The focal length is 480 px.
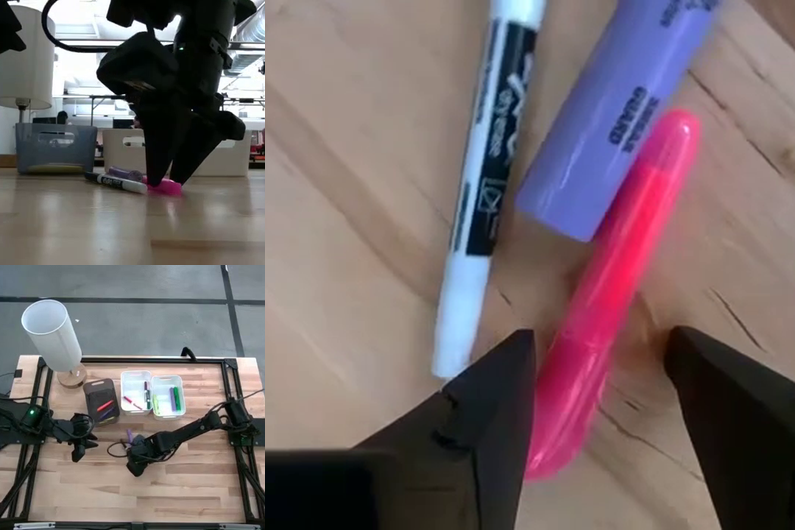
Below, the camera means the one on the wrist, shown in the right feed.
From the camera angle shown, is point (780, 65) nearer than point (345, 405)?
Yes

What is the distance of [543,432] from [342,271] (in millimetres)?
46

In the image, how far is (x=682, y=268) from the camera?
80mm

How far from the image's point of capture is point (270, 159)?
8.5cm

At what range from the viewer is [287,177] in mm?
86

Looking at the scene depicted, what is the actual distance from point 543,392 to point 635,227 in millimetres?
33

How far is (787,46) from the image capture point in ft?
0.232

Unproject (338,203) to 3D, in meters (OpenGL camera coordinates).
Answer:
(-0.033, 0.011, -0.085)

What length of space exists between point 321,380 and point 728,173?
0.081 meters

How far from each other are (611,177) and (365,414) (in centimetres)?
6.3

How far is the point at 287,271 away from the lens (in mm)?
89

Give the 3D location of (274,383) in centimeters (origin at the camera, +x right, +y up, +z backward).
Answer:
(-4.8, -2.2, -9.3)

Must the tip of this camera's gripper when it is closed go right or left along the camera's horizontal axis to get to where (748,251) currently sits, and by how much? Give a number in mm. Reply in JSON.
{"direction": "right", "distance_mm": 17}

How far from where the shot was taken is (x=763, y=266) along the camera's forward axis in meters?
0.077

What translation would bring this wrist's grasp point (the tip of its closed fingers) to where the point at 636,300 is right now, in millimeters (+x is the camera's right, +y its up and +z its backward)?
(0, 13, 25)

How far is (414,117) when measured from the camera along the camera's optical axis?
3.18 inches

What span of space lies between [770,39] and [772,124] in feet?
0.042

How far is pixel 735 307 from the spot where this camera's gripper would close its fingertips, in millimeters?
35

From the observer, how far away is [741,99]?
73 millimetres

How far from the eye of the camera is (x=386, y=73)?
0.080m

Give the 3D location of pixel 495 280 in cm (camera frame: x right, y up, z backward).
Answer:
(-0.6, -0.3, -8.7)

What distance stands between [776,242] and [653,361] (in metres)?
0.030
